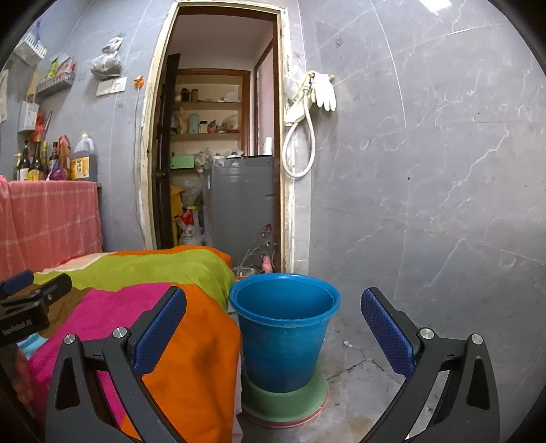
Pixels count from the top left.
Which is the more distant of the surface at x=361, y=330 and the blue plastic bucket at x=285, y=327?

surface at x=361, y=330

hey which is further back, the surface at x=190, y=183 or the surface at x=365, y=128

surface at x=190, y=183

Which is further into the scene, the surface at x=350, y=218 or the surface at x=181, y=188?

surface at x=181, y=188

